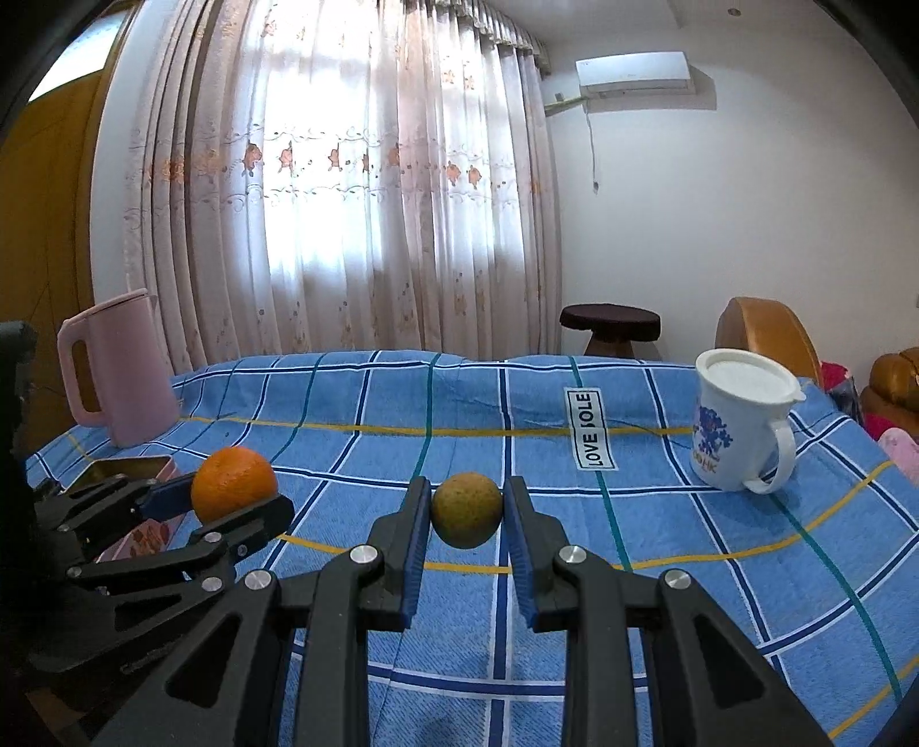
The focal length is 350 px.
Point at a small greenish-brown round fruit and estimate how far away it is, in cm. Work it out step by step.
Location: (467, 504)
Edge pixels: (434, 494), (498, 525)
Size in the image = sqrt((498 - 434)**2 + (525 - 494)**2) = 71 px
Actual size ~ 2.4 cm
Depth = focal length * actual size / size in the image = 350 * 2.4 / 71 = 11.8 cm
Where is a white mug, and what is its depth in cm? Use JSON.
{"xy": [748, 395], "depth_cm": 19.4}
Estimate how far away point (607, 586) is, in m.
0.065
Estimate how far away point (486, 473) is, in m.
0.289
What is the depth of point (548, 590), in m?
0.070
